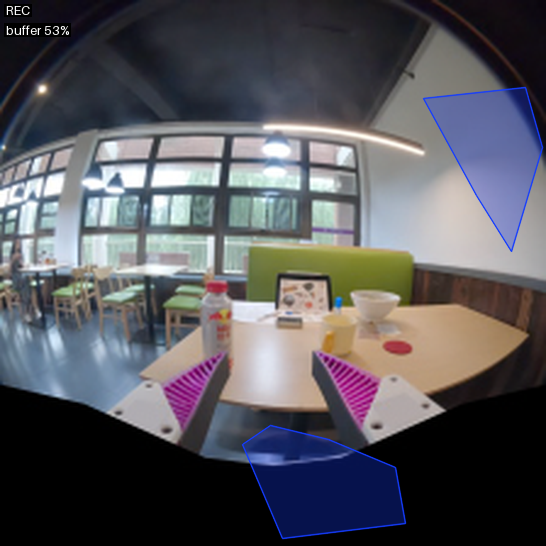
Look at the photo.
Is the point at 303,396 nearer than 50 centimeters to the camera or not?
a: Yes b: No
a
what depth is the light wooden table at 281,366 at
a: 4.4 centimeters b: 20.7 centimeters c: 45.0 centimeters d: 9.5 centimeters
c
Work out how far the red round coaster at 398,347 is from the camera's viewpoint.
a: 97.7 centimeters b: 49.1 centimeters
b
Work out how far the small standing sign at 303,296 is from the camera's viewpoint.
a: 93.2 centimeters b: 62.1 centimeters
a
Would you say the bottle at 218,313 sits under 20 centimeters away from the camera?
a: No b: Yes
a
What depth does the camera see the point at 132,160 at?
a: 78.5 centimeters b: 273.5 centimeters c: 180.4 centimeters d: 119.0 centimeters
b
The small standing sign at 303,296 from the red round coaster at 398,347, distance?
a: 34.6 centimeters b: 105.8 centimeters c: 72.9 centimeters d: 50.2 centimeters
d
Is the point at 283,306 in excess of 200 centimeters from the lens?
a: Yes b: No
b
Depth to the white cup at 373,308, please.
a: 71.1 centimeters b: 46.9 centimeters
a
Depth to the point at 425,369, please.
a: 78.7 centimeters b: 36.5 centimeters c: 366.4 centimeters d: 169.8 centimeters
b
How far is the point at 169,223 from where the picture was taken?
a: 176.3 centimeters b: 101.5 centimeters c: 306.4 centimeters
c
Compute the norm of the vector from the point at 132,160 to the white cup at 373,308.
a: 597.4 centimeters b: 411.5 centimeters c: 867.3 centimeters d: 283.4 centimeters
b
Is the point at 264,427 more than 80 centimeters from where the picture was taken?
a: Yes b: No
a
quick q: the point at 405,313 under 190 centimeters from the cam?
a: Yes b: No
a
